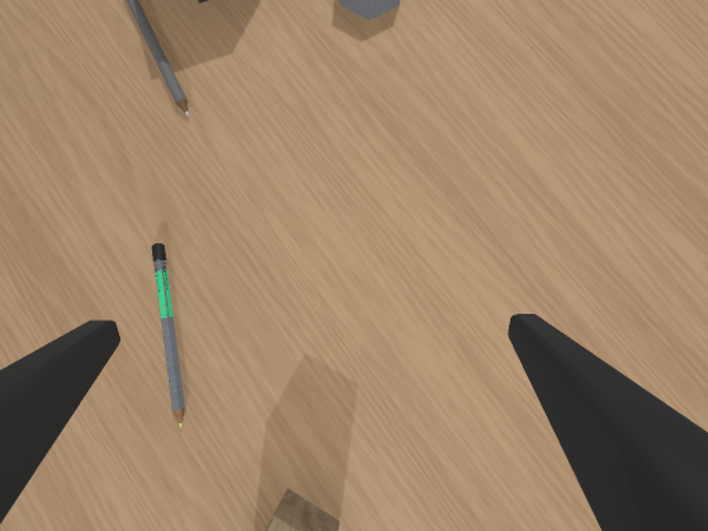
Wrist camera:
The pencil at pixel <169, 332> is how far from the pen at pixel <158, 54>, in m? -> 0.175 metres
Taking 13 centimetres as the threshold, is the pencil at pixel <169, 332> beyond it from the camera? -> yes
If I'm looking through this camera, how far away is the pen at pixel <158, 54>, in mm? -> 262 millimetres
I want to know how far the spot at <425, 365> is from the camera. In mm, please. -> 230 millimetres
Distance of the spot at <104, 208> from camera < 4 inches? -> no
